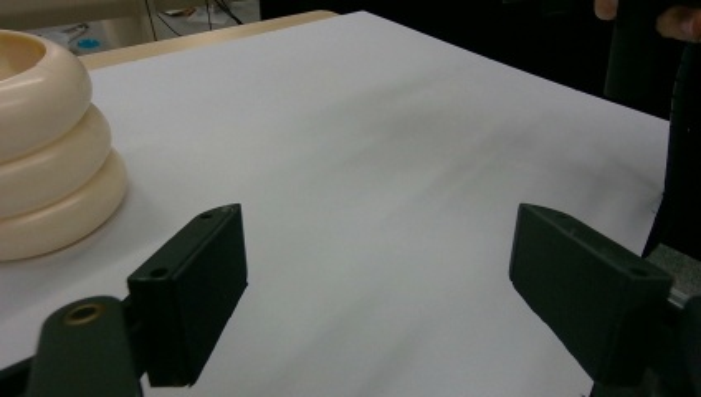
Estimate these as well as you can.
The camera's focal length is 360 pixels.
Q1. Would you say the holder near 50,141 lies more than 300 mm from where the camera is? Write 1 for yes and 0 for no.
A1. 0

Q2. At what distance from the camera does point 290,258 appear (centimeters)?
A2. 23 cm

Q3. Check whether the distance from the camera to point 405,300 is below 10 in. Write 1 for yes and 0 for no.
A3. 1

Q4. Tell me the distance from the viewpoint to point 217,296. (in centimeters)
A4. 8 cm

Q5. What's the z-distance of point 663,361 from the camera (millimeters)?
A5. 65 mm

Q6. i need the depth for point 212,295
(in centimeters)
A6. 8 cm

